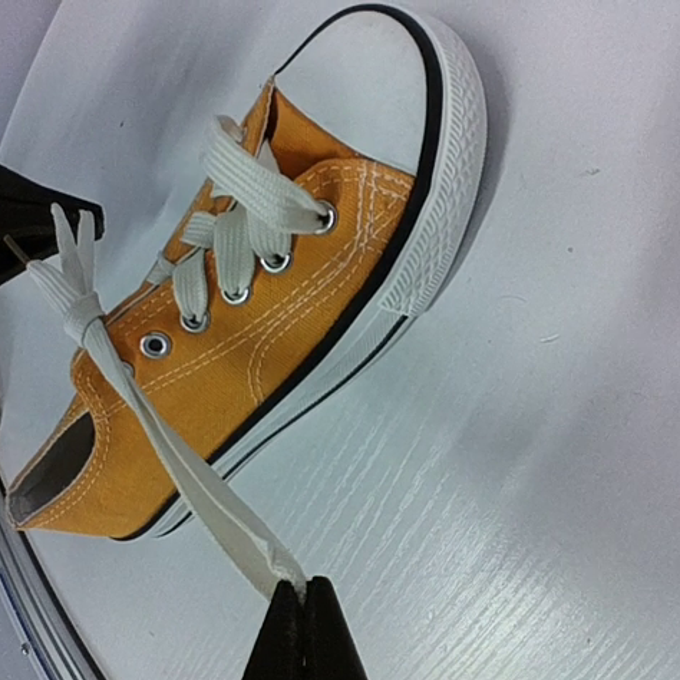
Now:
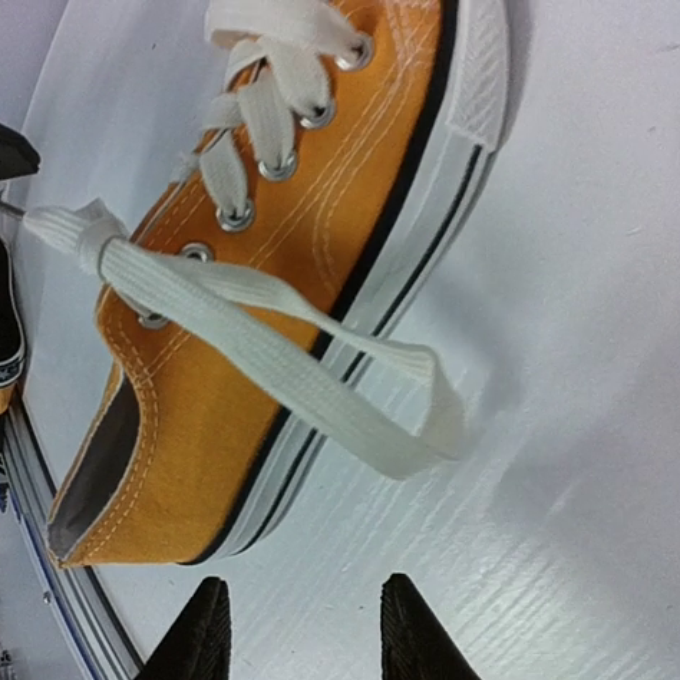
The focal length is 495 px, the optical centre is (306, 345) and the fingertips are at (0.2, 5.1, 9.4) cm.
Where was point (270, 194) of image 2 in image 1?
[224, 312]
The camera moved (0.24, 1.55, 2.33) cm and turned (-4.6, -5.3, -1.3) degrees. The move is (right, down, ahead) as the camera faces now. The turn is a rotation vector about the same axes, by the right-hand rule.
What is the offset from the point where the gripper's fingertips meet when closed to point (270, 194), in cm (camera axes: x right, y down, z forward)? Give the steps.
Same point in image 1: (224, 312)
Lens distortion: small
With the camera's turn undone = (224, 312) rotated by (4.6, 5.3, 1.3) degrees = (271, 271)
Parallax in y = 271 − 194 = 77 px
Pixels from centre = 271 − 345 = -74 px
Depth = (focal length × move down − pixels from centre × move ahead) ÷ parallax = (495 × 1.55 − (-74) × 2.33) ÷ 77 = (767.25 − (-172.42)) ÷ 77 = 939.67 ÷ 77 = 12.2 cm
Right of the camera = (x − centre x) × depth ÷ focal length = (270 − 306) × 12.2 ÷ 495 = -0.9 cm
Down from the camera = (y − centre y) × depth ÷ focal length = (194 − 345) × 12.2 ÷ 495 = -3.7 cm
From the fingertips = (right, down, depth) − fingertips = (-0.9, -3.7, 12.2) − (0.2, 5.1, 9.4) = (-1.1, -8.8, 2.8) cm
Between the fingers? no
